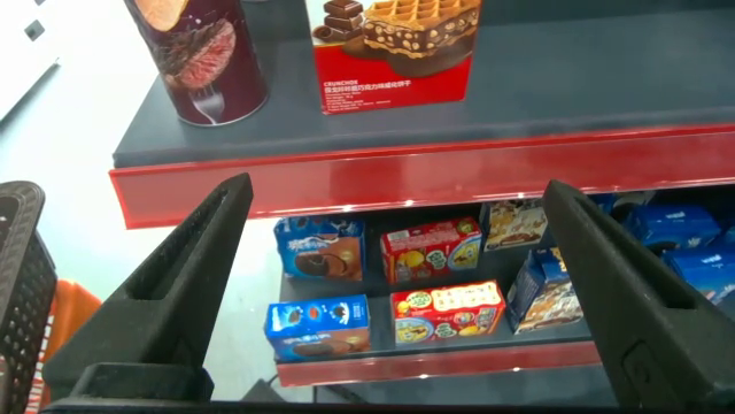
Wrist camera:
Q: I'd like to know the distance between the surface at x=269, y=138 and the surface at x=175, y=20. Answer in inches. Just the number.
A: 3.1
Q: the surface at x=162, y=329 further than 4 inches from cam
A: no
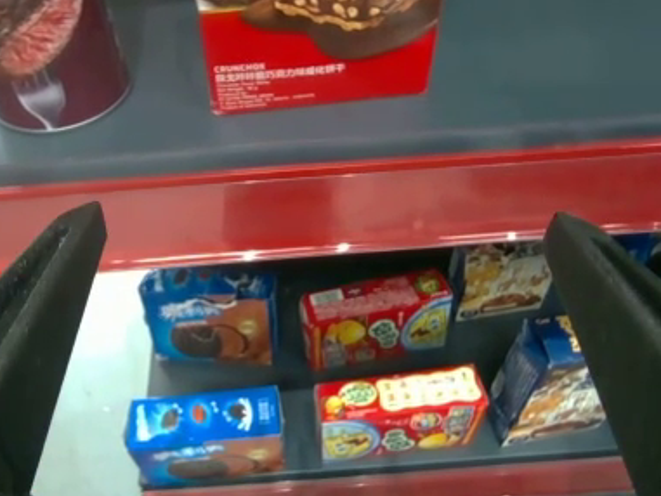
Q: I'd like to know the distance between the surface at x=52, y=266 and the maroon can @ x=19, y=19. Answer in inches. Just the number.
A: 6.2
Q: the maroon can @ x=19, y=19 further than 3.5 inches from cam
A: yes
